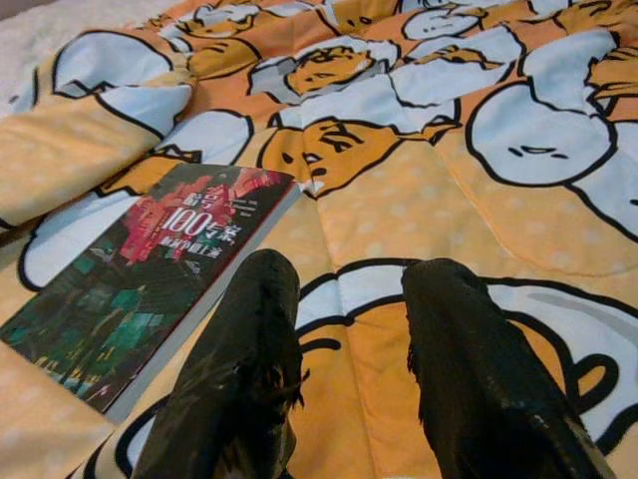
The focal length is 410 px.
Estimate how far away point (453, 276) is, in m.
0.089
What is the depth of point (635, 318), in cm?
20.7
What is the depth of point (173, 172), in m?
0.373
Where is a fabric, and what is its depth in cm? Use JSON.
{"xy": [464, 130], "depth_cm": 34.3}
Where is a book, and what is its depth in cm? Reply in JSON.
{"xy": [103, 328], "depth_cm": 25.5}
